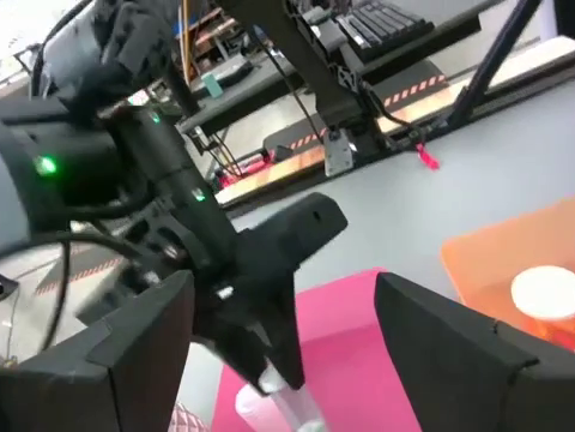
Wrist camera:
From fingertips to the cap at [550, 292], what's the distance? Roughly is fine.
27 cm
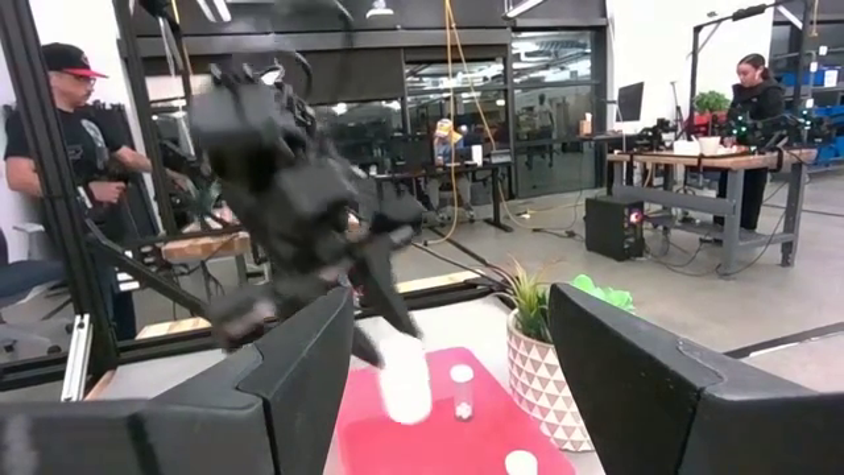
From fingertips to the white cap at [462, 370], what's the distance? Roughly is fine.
44 cm
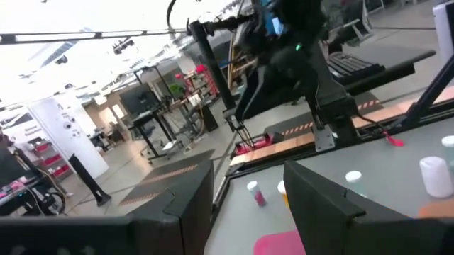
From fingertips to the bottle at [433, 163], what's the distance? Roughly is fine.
40 cm
